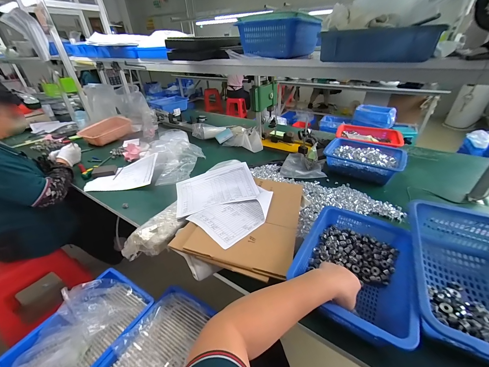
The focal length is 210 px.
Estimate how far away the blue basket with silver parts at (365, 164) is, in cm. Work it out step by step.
Opposite edges: (323, 151), (406, 165)
True span ≈ 39.3 cm
Span in pixels = √((406 − 323)² + (165 − 151)²) = 84 px
Distance from the camera = focal length × true span ÷ span in pixels = 210 × 39.3 ÷ 84 = 98.2 cm
